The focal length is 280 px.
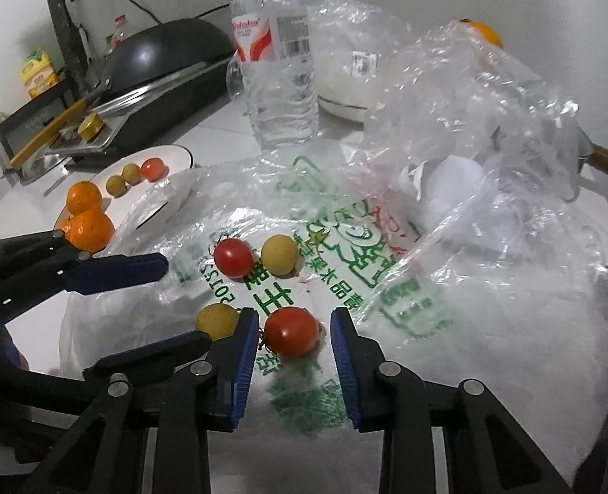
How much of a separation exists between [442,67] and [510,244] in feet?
0.39

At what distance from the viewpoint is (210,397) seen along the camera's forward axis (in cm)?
6.9

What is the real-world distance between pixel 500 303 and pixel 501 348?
0.087ft

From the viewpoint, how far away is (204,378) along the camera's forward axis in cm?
7.2

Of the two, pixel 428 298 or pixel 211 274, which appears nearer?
pixel 428 298

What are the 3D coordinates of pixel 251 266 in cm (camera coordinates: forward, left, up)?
(17.9, 3.4, -1.2)

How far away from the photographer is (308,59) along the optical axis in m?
0.21

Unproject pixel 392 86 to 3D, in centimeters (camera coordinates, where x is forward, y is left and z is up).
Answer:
(17.1, -6.4, 11.4)

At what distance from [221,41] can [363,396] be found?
0.58 meters

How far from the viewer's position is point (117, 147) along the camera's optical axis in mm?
295

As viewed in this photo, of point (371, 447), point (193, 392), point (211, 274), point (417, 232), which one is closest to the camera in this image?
point (193, 392)

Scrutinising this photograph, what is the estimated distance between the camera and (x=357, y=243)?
19.7 cm

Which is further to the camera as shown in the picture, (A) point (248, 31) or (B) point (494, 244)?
(A) point (248, 31)

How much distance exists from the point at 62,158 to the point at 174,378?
73.3cm

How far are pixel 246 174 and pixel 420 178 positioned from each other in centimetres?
12.9

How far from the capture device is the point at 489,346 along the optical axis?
120 millimetres

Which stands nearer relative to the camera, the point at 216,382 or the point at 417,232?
the point at 216,382

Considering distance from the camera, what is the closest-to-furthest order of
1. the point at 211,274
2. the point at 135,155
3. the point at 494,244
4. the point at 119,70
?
the point at 494,244, the point at 211,274, the point at 135,155, the point at 119,70

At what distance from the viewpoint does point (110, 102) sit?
0.33 meters

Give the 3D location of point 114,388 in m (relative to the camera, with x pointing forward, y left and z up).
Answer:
(0.061, 0.054, -0.042)

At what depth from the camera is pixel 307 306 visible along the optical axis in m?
0.17

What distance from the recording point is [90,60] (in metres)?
0.65

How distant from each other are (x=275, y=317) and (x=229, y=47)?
1.753 ft
